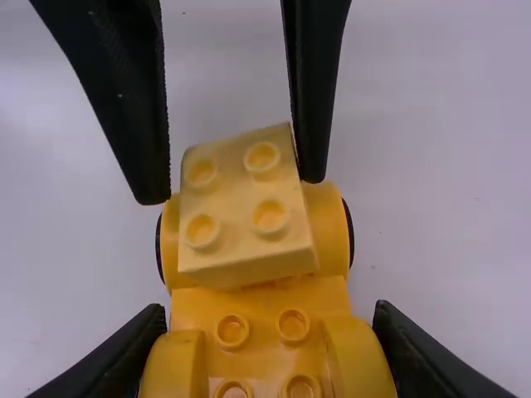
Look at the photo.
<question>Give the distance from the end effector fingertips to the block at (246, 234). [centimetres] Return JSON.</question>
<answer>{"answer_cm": 3.1}</answer>
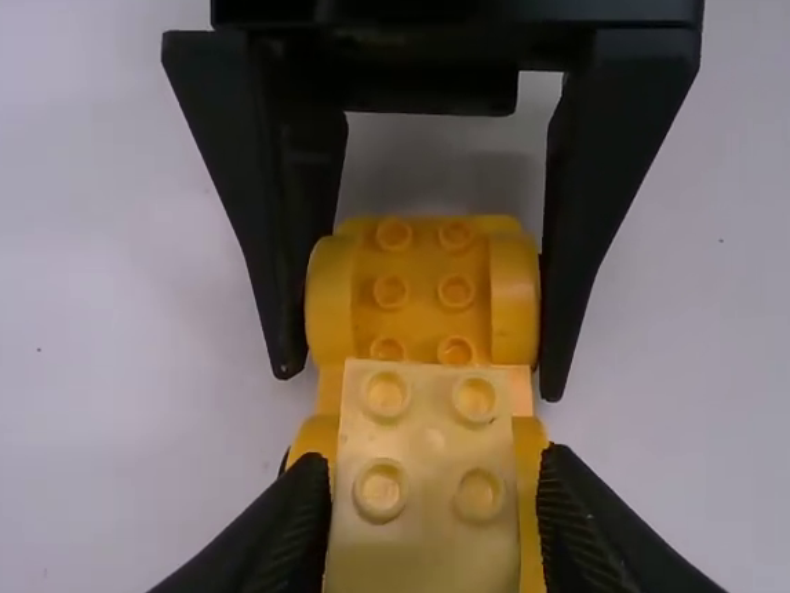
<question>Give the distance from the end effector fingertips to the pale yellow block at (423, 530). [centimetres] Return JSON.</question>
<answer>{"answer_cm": 1.1}</answer>
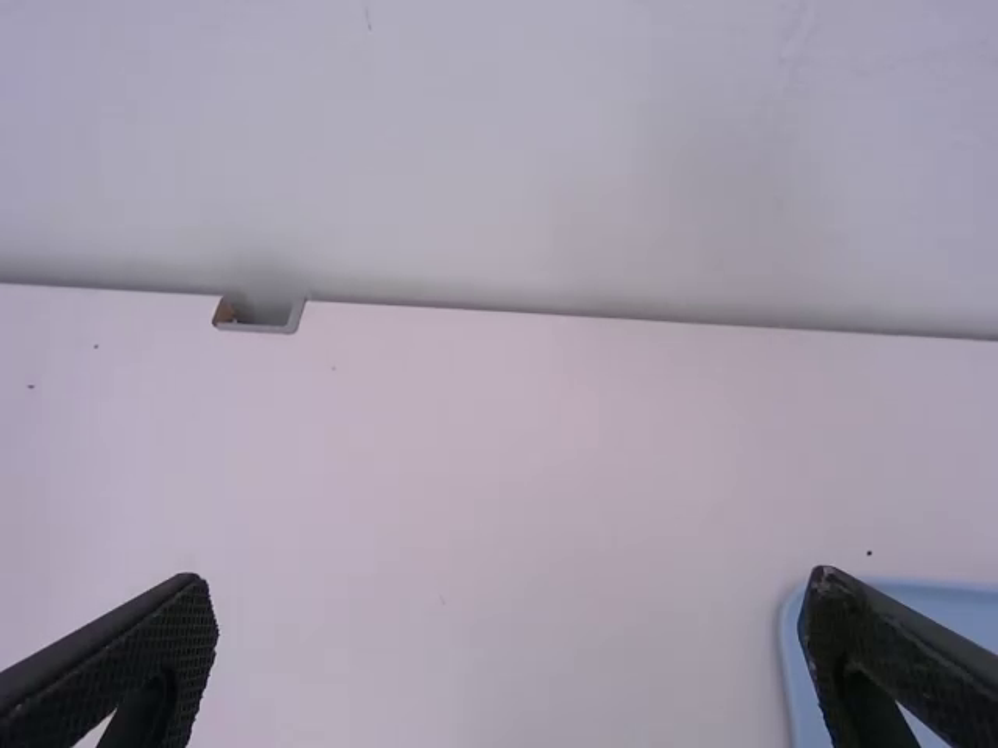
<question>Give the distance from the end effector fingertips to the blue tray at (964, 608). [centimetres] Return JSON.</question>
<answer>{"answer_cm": 36.3}</answer>
